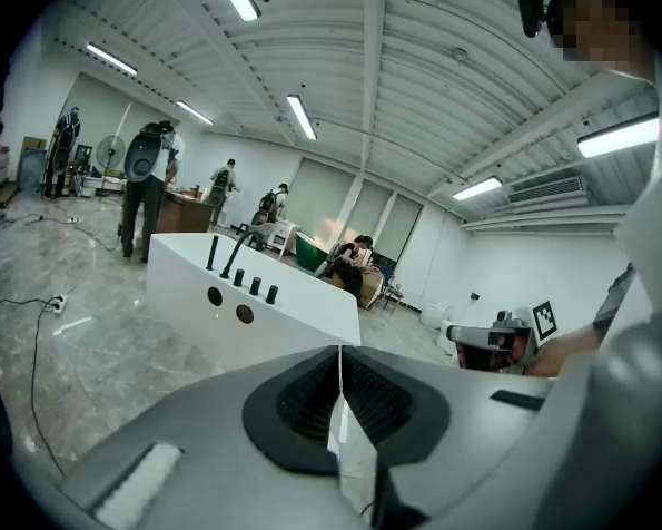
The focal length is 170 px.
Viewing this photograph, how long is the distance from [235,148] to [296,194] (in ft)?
8.509

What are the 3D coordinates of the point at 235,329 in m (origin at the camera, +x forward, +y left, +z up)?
(0.825, 0.524, -0.349)

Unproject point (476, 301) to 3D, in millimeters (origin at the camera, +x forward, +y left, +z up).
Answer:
(2609, -2820, -710)

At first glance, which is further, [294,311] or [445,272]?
[445,272]

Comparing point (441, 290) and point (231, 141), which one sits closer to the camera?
point (441, 290)

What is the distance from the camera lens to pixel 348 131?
108.47 inches

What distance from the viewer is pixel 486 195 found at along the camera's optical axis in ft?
7.544

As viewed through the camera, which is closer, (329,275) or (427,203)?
(329,275)

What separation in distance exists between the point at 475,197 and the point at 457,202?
54.8cm

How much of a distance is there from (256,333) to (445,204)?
439.3 cm

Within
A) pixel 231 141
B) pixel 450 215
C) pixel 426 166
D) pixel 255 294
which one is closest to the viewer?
pixel 255 294

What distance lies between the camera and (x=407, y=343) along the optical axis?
215.5cm

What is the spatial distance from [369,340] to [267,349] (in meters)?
1.442

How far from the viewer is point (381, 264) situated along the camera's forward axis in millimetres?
3775

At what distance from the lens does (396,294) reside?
3052 mm

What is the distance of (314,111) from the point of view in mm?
2455

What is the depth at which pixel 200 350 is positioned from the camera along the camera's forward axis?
888 mm

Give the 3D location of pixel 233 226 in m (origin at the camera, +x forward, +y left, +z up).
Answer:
(4.360, 2.775, 1.084)

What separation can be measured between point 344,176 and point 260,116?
253.9 centimetres

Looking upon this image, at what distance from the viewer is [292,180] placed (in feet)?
13.369

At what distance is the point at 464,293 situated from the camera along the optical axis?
302.8 cm

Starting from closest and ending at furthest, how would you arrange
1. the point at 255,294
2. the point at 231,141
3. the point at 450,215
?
the point at 255,294 < the point at 450,215 < the point at 231,141

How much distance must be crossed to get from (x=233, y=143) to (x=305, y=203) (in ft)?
10.437
